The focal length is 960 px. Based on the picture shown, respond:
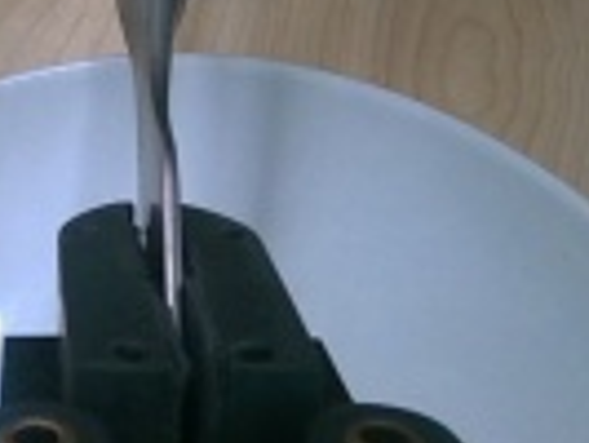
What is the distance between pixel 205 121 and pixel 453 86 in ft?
0.200

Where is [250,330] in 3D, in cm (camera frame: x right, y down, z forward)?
(-0.4, 1.0, 8.6)

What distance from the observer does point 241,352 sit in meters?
0.083

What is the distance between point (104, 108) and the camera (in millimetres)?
180

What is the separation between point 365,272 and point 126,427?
4.47 inches

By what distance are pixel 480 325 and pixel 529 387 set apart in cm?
1.3

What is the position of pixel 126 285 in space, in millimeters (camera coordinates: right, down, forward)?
(-16, 6, 93)

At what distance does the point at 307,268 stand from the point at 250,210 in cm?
1.5

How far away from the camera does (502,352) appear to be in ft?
0.609

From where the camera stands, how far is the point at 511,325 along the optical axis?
0.609 feet

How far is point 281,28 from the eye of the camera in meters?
0.219

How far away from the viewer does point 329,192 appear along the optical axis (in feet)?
0.619

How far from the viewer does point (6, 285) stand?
176 mm

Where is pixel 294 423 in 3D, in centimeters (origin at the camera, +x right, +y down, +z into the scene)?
(0.0, 1.7, 8.1)

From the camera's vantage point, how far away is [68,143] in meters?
0.179

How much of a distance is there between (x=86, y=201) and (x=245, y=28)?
0.060 meters

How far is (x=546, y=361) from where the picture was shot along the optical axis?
184 millimetres
